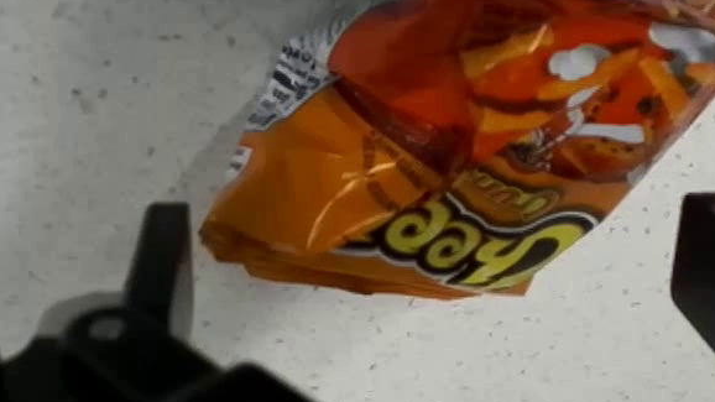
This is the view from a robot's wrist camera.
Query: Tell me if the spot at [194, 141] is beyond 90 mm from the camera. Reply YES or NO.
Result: YES
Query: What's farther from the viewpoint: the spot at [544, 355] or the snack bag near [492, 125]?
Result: The spot at [544, 355]
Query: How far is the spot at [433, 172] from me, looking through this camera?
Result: Roughly 184 mm
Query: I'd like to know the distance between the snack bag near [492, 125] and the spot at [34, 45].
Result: Roughly 94 mm
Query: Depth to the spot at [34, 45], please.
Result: Roughly 179 mm
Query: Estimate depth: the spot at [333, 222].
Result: Roughly 185 mm
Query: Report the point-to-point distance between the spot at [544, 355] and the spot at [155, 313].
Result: Roughly 220 mm
